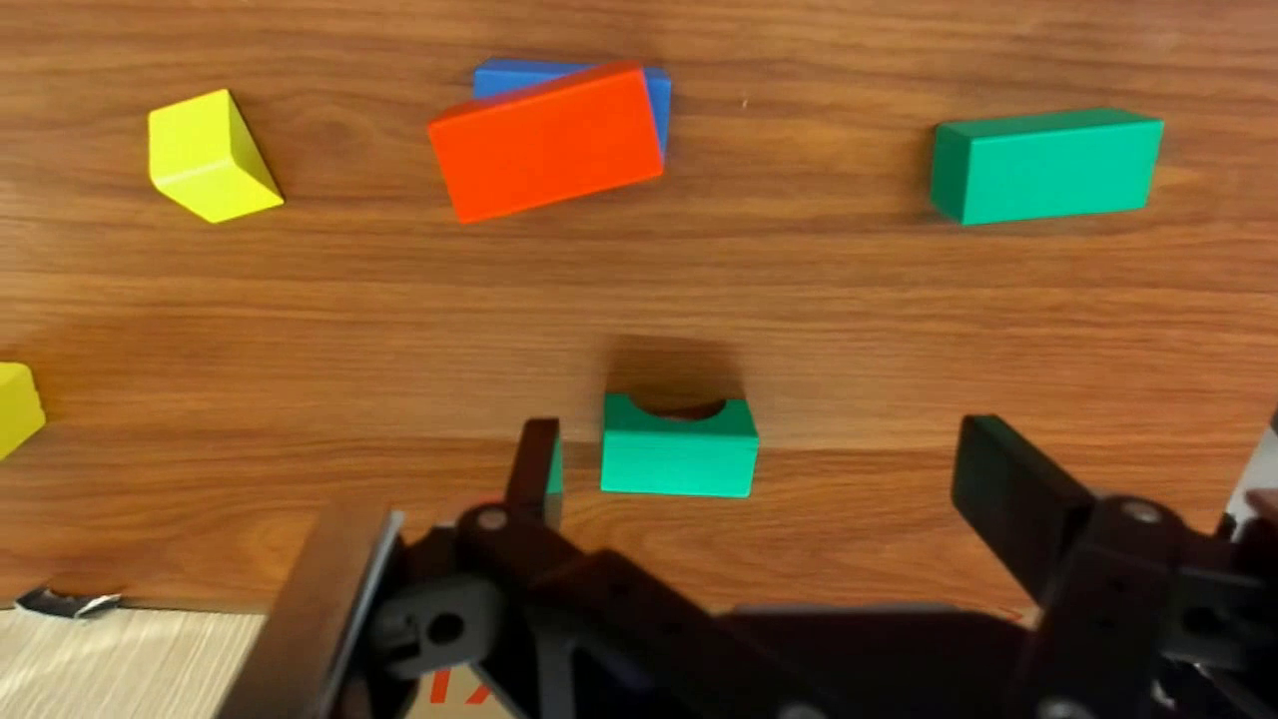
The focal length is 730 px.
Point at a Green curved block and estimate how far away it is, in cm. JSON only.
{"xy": [667, 455], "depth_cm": 27.8}
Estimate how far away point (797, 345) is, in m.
0.293
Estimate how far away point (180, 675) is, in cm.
33.9
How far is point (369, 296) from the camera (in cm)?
27.9
